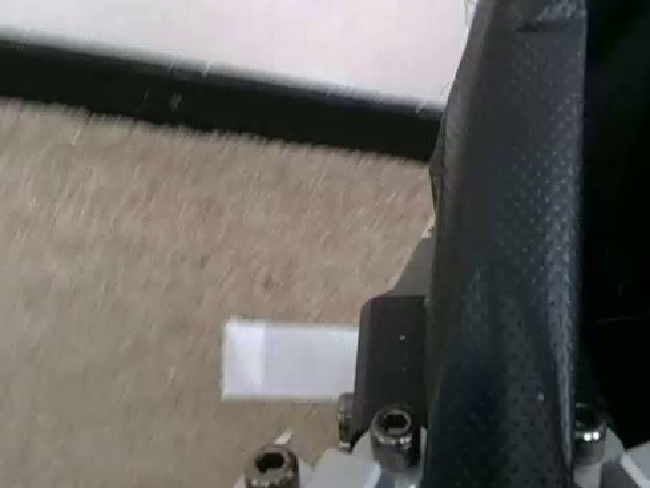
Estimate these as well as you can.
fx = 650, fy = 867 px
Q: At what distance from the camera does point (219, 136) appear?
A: 62.1 centimeters
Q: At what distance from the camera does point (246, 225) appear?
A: 57.7 centimeters
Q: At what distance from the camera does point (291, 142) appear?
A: 62.9 centimeters
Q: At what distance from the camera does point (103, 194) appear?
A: 56.6 centimeters
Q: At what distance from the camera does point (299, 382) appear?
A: 50.9 centimeters
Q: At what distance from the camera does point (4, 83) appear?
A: 58.5 centimeters
